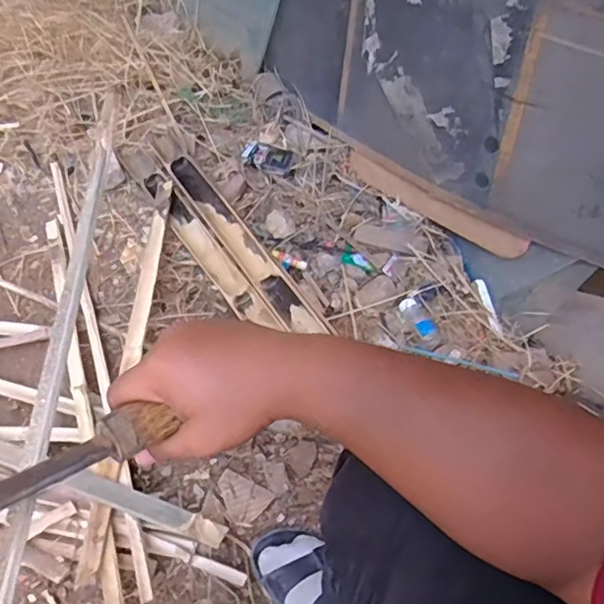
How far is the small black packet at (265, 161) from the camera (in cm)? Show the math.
Opposite edges: (241, 153), (295, 168)
Physical size ≈ 12.0 cm
Size in pixels = √((295 - 241)² + (168 - 153)²) = 56 px
Focal length ≈ 560 px
Distance from the camera = focal length · physical size / size in pixels = 560 · 12.0 / 56 = 120.0 cm
